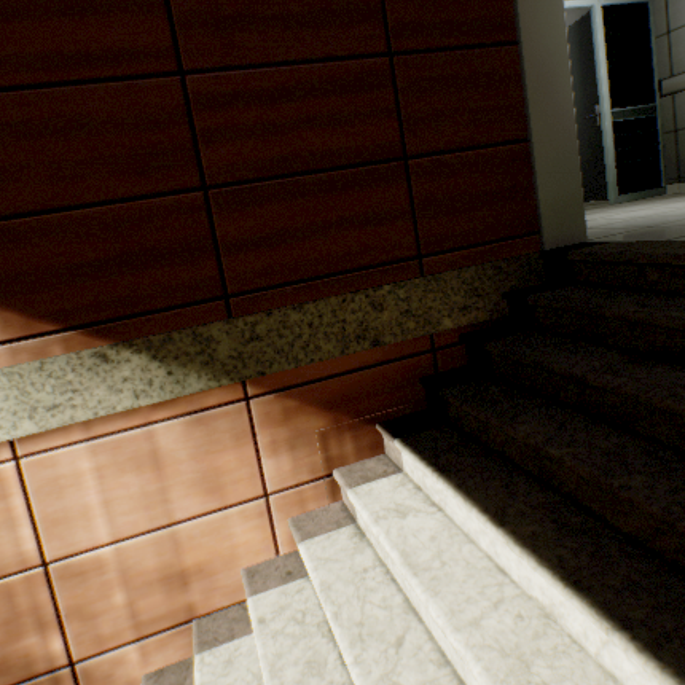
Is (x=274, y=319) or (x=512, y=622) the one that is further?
(x=274, y=319)

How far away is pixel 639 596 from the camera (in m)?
1.41

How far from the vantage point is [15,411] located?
2.12 m

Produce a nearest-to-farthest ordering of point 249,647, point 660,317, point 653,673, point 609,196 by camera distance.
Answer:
point 653,673 < point 660,317 < point 249,647 < point 609,196

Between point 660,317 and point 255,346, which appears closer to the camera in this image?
point 660,317

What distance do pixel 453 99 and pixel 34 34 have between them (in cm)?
191

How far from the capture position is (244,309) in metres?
2.37

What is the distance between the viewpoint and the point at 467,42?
97.5 inches

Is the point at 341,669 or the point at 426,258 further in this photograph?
the point at 426,258

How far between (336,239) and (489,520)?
137cm

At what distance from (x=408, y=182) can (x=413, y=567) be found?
67.4 inches

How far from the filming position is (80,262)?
211 centimetres

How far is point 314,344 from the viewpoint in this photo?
8.15ft

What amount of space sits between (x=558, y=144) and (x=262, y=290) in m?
1.79

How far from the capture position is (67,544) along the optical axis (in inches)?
91.3

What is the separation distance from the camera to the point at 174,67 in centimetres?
207

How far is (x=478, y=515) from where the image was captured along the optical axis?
1851 millimetres

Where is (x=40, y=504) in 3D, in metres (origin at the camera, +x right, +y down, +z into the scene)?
(-1.32, 0.69, 2.25)

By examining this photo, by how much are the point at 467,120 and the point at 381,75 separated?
1.69 feet

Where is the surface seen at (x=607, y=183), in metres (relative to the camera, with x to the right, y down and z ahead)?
(2.78, -1.69, 5.34)

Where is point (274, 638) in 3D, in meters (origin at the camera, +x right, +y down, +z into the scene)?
(-0.28, 1.16, 2.17)

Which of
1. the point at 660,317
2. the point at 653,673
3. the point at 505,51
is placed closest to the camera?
the point at 653,673

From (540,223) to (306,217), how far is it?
1313 mm
